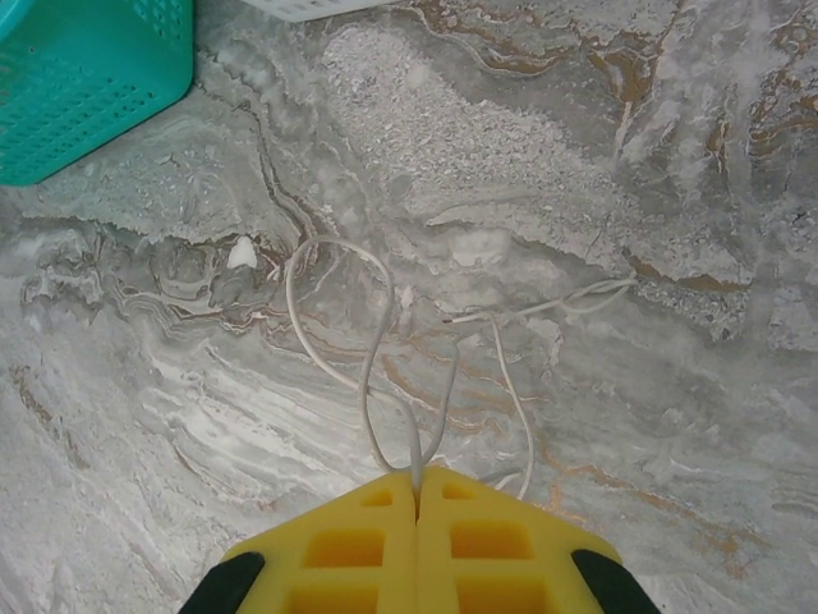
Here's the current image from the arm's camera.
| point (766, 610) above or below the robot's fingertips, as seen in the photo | below |
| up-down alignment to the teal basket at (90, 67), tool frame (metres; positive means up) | 0.075 |
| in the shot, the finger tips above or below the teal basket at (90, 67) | below |
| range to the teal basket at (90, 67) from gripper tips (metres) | 0.286 |
